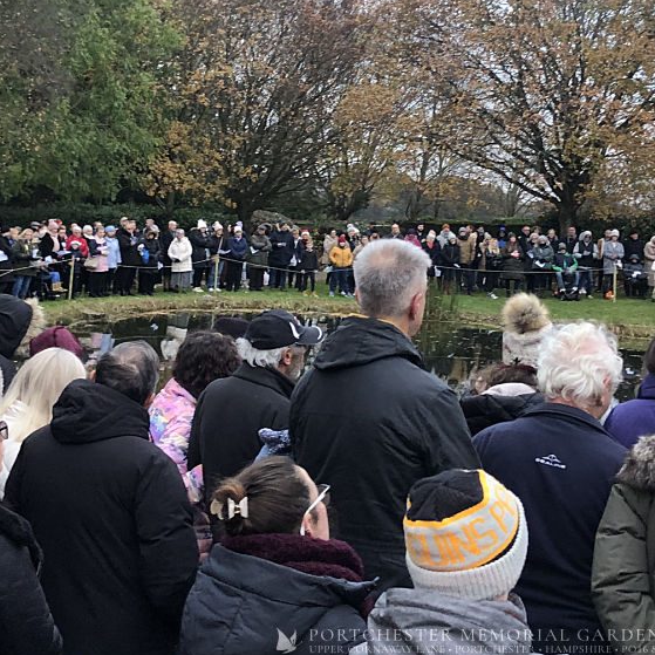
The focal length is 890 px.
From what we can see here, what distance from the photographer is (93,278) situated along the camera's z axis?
67.6 feet

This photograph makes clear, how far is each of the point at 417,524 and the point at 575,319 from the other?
19815 millimetres

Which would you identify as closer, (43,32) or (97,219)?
(43,32)

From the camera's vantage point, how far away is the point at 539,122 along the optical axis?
29.2 m

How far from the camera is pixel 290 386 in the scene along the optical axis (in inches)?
160

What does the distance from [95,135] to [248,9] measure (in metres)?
9.18

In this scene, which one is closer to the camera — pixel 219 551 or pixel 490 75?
pixel 219 551

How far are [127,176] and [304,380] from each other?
93.4 ft

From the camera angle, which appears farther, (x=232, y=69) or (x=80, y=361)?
(x=232, y=69)

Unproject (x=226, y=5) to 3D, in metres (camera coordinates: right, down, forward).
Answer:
(-3.69, -11.80, 32.65)

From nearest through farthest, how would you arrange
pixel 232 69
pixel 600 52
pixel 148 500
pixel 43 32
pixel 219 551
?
1. pixel 219 551
2. pixel 148 500
3. pixel 43 32
4. pixel 600 52
5. pixel 232 69

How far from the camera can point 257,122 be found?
33799 mm

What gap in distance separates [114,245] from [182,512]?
61.2 feet

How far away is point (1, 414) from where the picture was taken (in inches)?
157

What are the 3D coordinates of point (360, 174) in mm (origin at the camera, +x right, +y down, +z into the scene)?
(1336, -6248, 36280)

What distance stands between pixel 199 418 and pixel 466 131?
27.5 m

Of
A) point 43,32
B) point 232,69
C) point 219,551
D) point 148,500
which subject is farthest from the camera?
point 232,69

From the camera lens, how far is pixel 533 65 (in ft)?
94.9

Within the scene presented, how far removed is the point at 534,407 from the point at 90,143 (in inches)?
990

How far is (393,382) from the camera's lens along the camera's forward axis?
298cm

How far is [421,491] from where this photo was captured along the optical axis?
2.18 metres

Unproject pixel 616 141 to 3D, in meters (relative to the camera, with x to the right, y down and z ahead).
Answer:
(8.76, -5.64, 26.93)

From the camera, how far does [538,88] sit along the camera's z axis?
94.6 feet
